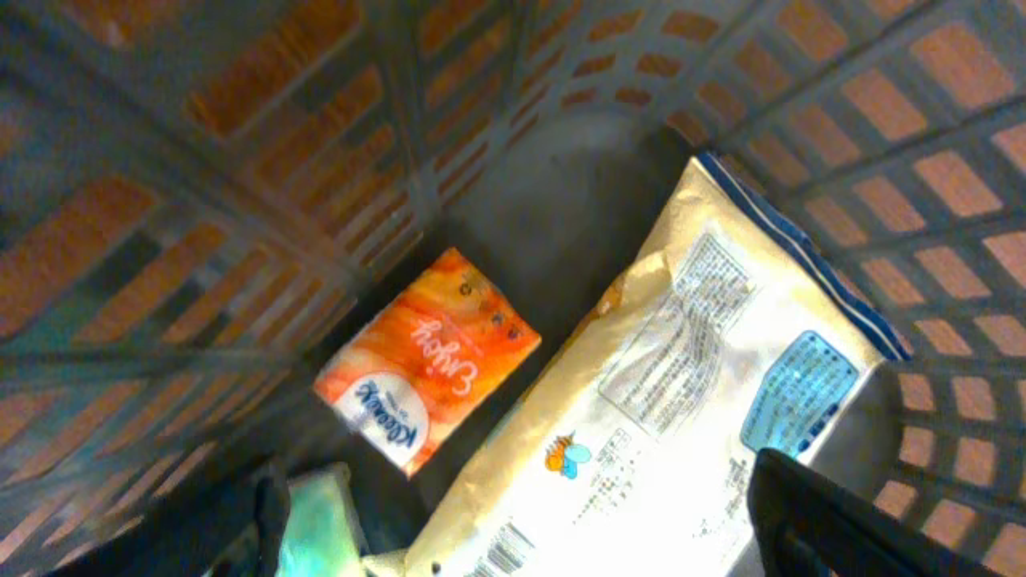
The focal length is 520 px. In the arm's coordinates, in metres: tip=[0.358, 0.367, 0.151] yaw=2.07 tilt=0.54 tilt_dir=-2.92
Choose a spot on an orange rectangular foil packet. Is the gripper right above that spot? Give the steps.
Orange rectangular foil packet: pixel (427, 382)
Spot straight below the gripper: (468, 397)
Offset right in the image ≈ -0.015 m
Offset up in the image ≈ 0.006 m
Image right, in the arm's axes = (cos(yaw), sin(yaw)) = (cos(2.07), sin(2.07)) = (-0.479, 0.878)
Image up, in the arm's axes = (-sin(yaw), cos(yaw)) = (-0.878, -0.479)
Move = offset right × image right + offset up × image up = -0.015 × (-0.479, 0.878) + 0.006 × (-0.878, -0.479) = (0.002, -0.016) m
Target = tip + move = (0.358, 0.367) + (0.002, -0.016) = (0.360, 0.351) m
Distance to move = √(0.002² + (-0.016)²) = 0.016 m
Lined up (within 0.02 m)? 0.016 < 0.02, so yes
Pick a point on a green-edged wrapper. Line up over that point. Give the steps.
Green-edged wrapper: pixel (321, 512)
Spot straight below the gripper: (468, 397)
Offset right in the image ≈ -0.052 m
Offset up in the image ≈ -0.041 m
Image right, in the arm's axes = (cos(yaw), sin(yaw)) = (cos(2.07), sin(2.07)) = (-0.479, 0.878)
Image up, in the arm's axes = (-sin(yaw), cos(yaw)) = (-0.878, -0.479)
Move = offset right × image right + offset up × image up = -0.052 × (-0.479, 0.878) + (-0.041) × (-0.878, -0.479) = (0.061, -0.026) m
Target = tip + move = (0.358, 0.367) + (0.061, -0.026) = (0.419, 0.341) m
Distance to move = √(0.061² + (-0.026)²) = 0.066 m
Lined up before moving (within 0.02 m)? 0.066 ≥ 0.02, so no
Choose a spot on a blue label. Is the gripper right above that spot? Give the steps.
Blue label: pixel (802, 393)
Spot straight below the gripper: (468, 397)
Offset right in the image ≈ 0.140 m
Offset up in the image ≈ -0.001 m
Image right, in the arm's axes = (cos(yaw), sin(yaw)) = (cos(2.07), sin(2.07)) = (-0.479, 0.878)
Image up, in the arm's axes = (-sin(yaw), cos(yaw)) = (-0.878, -0.479)
Move = offset right × image right + offset up × image up = 0.140 × (-0.479, 0.878) + (-0.001) × (-0.878, -0.479) = (-0.066, 0.123) m
Target = tip + move = (0.358, 0.367) + (-0.066, 0.123) = (0.292, 0.490) m
Distance to move = √((-0.066)² + 0.123²) = 0.140 m
Lined up (within 0.02 m)? 0.140 ≥ 0.02, so no
